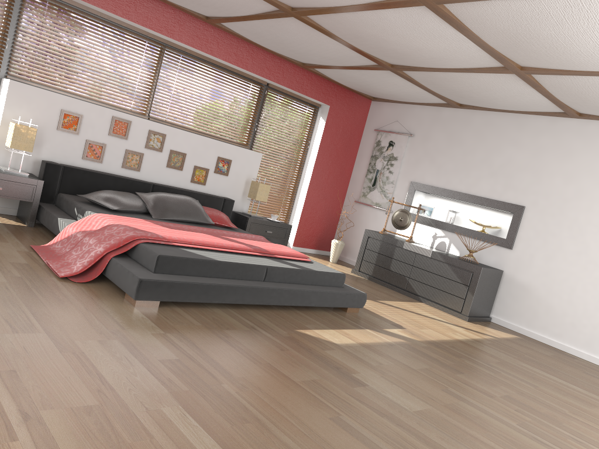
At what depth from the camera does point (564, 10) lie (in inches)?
118

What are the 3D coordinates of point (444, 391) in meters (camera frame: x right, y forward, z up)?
(0.88, 3.13, -1.01)

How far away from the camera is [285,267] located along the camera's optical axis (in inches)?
162

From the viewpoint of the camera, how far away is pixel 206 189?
6131 millimetres

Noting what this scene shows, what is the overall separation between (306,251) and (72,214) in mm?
3736

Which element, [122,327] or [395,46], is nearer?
[122,327]

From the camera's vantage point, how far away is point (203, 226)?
517 centimetres

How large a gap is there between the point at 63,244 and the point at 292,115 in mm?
3959

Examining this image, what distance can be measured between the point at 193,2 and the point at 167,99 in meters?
1.41

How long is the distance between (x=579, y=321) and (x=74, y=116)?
17.8 ft

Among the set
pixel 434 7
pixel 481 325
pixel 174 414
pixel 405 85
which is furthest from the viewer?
pixel 405 85

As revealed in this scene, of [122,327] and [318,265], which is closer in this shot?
[122,327]

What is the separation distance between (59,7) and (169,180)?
1978 millimetres

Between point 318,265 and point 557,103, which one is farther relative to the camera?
point 557,103

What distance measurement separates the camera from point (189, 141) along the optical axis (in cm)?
583

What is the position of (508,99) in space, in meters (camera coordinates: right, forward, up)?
(2.11, 5.22, 1.26)

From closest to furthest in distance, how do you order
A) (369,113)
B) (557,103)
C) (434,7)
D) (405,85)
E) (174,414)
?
(174,414)
(434,7)
(557,103)
(405,85)
(369,113)

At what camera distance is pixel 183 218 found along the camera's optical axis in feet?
16.5

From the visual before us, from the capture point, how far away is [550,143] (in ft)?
18.9

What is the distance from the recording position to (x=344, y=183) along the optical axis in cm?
777

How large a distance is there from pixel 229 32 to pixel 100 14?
1.32 meters

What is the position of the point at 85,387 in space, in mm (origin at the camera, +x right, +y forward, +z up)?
(-847, 2055, -645)

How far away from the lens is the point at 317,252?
7.73 metres
